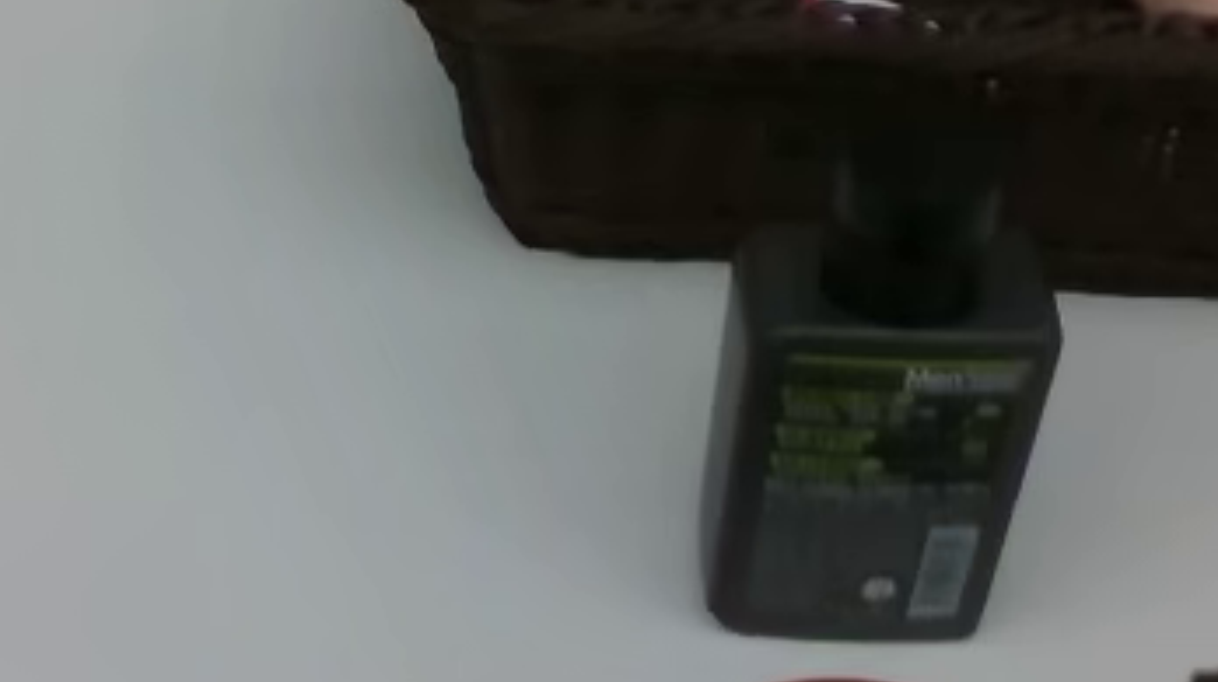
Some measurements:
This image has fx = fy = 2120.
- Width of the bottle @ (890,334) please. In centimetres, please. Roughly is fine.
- My estimate is 7 centimetres.
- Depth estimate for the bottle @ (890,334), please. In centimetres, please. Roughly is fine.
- 43 centimetres, roughly.
